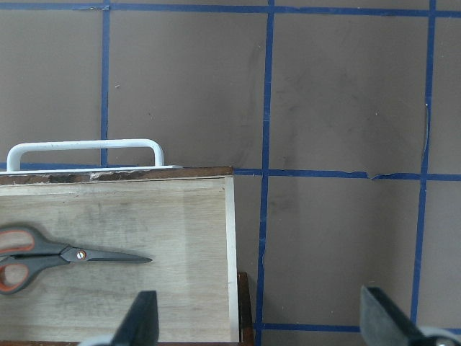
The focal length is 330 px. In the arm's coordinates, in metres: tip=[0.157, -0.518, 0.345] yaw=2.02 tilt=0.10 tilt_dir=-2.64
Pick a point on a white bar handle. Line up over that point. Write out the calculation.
White bar handle: pixel (13, 160)
Where the gripper would land: (243, 212)
Error right in the image ~ -0.247 m
Error up in the image ~ 0.079 m
Image right, in the arm's axes = (cos(yaw), sin(yaw)) = (cos(2.02), sin(2.02)) = (-0.434, 0.901)
Image up, in the arm's axes = (-sin(yaw), cos(yaw)) = (-0.901, -0.434)
Move = error right * image right + error up * image up = -0.247 * (-0.434, 0.901) + 0.079 * (-0.901, -0.434) = (0.036, -0.257) m
Goal = tip + move = (0.157, -0.518) + (0.036, -0.257) = (0.193, -0.775) m
Length of the move = sqrt(0.036**2 + (-0.257)**2) = 0.260 m
Lined up already (within 0.02 m)? 0.260 >= 0.02, so no
